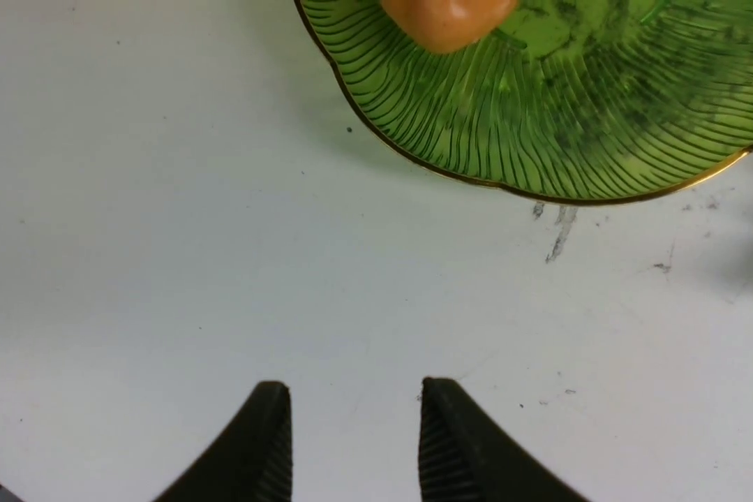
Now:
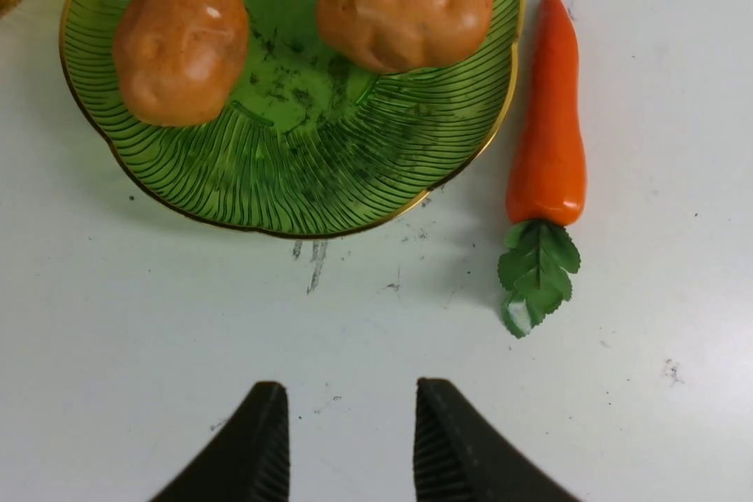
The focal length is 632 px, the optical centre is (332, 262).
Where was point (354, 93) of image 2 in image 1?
[640, 8]
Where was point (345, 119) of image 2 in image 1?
[622, 43]
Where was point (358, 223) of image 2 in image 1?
[633, 187]
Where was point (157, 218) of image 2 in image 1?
[374, 157]
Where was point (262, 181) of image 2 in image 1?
[505, 119]
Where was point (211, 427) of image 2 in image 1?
[415, 399]
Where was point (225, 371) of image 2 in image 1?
[435, 340]
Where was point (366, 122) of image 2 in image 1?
[652, 48]
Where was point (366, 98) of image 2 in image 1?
[656, 15]
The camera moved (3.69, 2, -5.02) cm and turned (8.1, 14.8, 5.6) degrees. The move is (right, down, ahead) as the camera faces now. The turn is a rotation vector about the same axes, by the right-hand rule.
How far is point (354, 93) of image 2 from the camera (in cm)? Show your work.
In image 1: (640, 8)
Lens distortion: small
Without the rotation = (640, 8) rotated by (-8.1, -14.8, -5.6) degrees = (430, 105)
Shift in x = 430 - 354 = 76 px
Pixels from centre = 430 - 332 = 98 px
Depth = (focal length * move right - pixels from centre * move ahead) / shift = (632 * 3.69 - 98 * (-5.02)) / 76 = (2332.08 - (-491.96)) / 76 = 2824.04 / 76 = 37.2 cm
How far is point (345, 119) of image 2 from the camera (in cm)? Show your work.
In image 1: (622, 43)
Lens distortion: small
Without the rotation = (622, 43) rotated by (-8.1, -14.8, -5.6) degrees = (419, 135)
Shift in x = 419 - 345 = 74 px
Pixels from centre = 419 - 332 = 87 px
Depth = (focal length * move right - pixels from centre * move ahead) / shift = (632 * 3.69 - 87 * (-5.02)) / 74 = (2332.08 - (-436.74)) / 74 = 2768.82 / 74 = 37.4 cm
